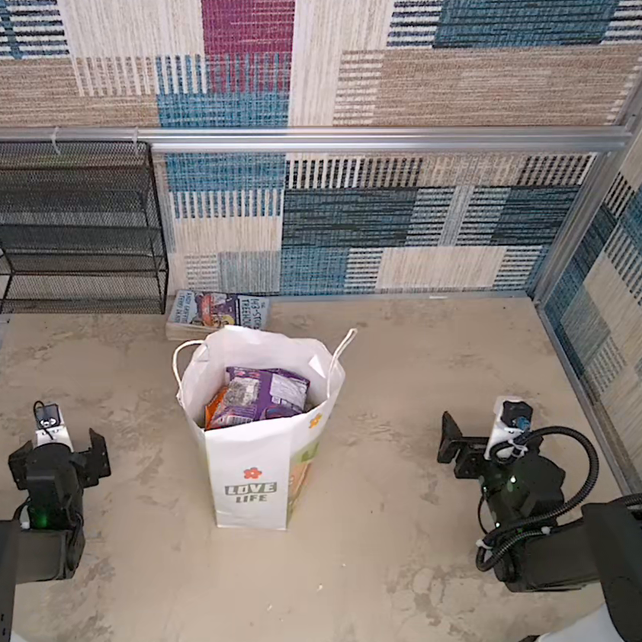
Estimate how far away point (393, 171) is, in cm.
106.5
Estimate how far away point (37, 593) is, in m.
0.852
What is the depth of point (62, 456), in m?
0.740
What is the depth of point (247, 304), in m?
1.207
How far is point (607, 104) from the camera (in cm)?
96.9
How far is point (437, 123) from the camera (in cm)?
99.6
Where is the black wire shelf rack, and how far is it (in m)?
(19, 207), 1.081 m
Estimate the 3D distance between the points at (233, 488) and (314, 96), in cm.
63.5
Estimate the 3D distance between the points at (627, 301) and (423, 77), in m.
0.527
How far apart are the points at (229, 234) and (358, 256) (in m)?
0.279
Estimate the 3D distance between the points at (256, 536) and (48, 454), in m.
0.350
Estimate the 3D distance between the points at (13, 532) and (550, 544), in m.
0.568
